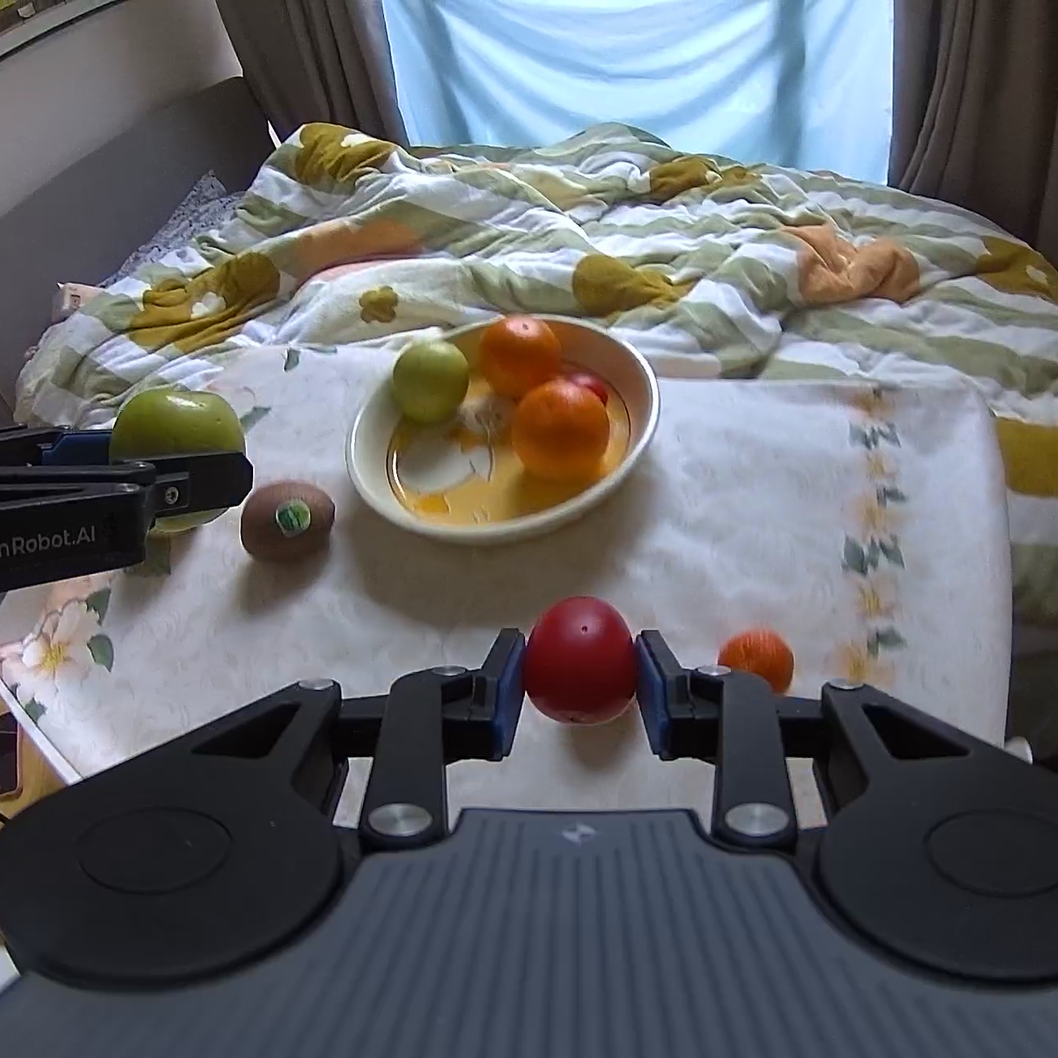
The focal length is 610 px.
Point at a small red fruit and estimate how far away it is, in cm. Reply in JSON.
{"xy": [579, 662], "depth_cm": 12.4}
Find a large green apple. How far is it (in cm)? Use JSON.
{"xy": [168, 435], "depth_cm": 15.9}
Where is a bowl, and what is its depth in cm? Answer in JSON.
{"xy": [588, 347], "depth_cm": 41.7}
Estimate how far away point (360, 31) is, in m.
1.116
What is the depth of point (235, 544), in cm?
36.9
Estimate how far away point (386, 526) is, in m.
0.363
